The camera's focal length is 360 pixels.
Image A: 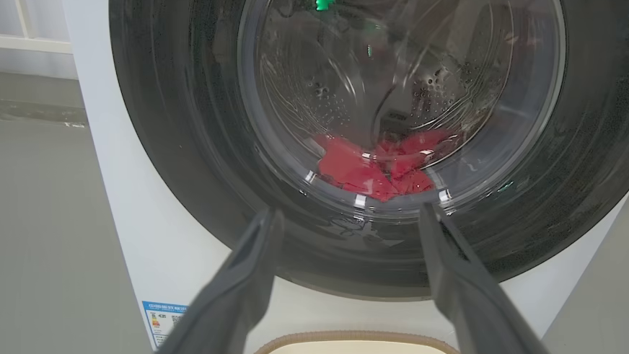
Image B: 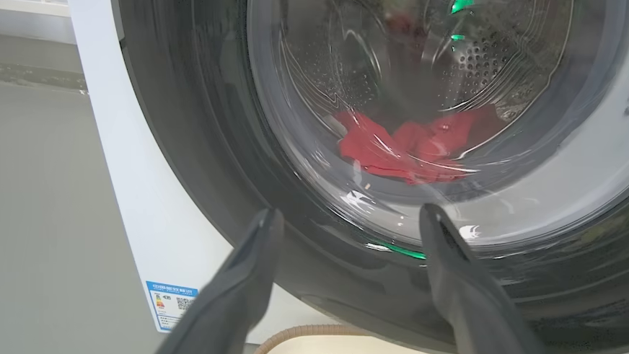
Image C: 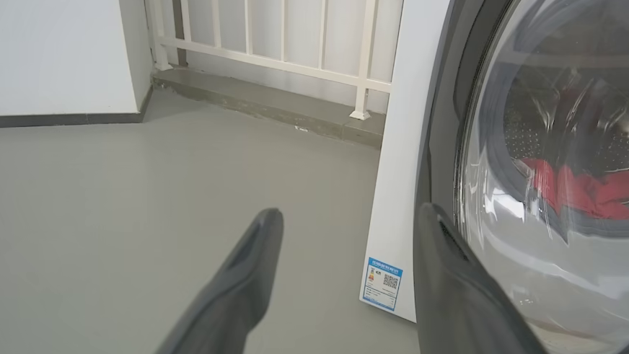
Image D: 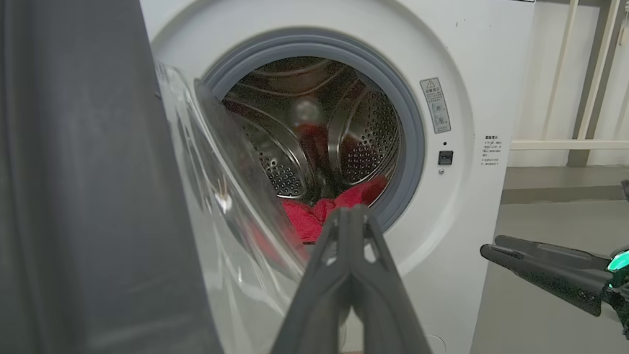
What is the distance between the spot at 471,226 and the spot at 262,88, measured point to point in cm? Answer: 51.1
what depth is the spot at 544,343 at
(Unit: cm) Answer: 71.3
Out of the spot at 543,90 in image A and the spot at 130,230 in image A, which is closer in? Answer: spot at 543,90 in image A
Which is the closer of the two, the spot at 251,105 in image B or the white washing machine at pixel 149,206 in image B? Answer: spot at 251,105 in image B
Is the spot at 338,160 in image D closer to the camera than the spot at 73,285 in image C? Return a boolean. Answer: false
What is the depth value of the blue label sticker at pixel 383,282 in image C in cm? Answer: 60.9
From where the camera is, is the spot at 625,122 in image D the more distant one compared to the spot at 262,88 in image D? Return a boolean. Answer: true
